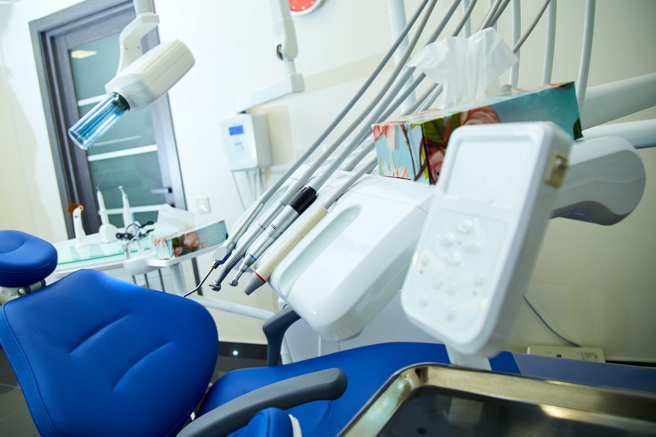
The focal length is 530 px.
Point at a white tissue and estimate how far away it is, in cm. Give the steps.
Location: (466, 65)
Edge pixels: (409, 64), (516, 56)
Span in the image = sqrt((516 - 409)^2 + (64 - 56)^2) = 107 px
True span ≈ 13.2 cm
Depth = focal length * true span / span in the image = 530 * 13.2 / 107 = 65.4 cm
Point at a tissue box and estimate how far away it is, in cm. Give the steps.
Location: (436, 127)
Edge pixels: (377, 155), (574, 96)
Span in the image = sqrt((574 - 377)^2 + (155 - 96)^2) = 206 px
True span ≈ 22.9 cm
Depth = focal length * true span / span in the image = 530 * 22.9 / 206 = 58.9 cm
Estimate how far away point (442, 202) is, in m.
0.447
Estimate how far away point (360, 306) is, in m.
0.523
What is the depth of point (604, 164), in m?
0.552
